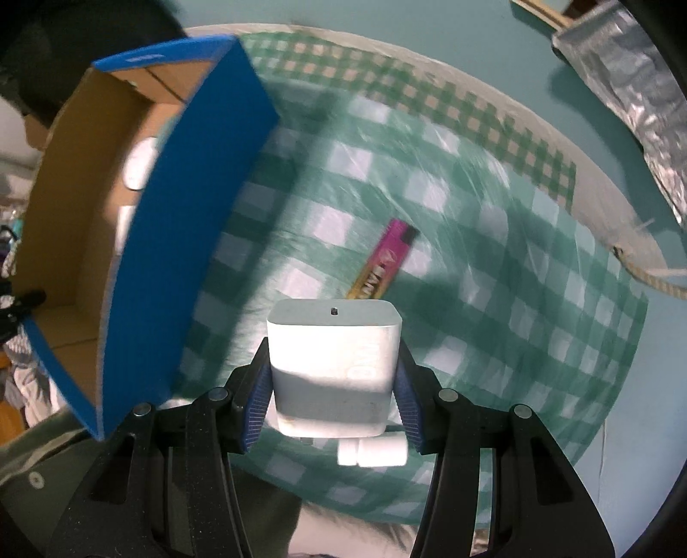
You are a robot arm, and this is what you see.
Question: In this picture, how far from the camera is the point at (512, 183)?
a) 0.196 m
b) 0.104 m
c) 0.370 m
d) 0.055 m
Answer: a)

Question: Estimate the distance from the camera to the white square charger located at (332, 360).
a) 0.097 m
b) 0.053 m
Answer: a)

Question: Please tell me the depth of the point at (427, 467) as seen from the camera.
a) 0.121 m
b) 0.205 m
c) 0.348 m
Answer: b)

